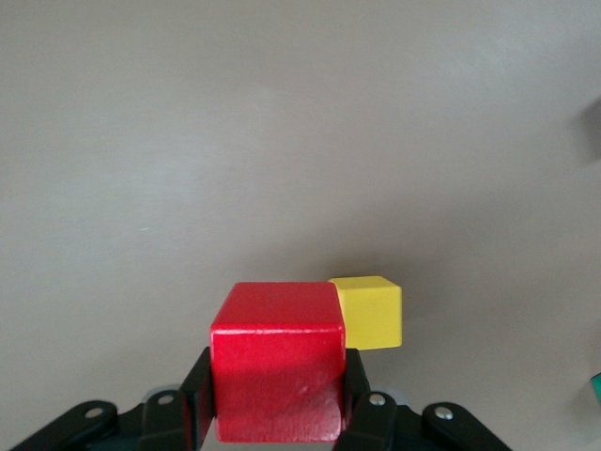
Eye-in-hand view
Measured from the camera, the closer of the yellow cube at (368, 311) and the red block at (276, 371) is the red block.
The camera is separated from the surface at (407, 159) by 0.327 metres.
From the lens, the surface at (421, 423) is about 0.109 metres away.
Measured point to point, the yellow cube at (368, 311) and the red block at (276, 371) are 0.151 metres apart.
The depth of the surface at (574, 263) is 0.354 metres.
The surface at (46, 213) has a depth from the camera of 0.296 metres.
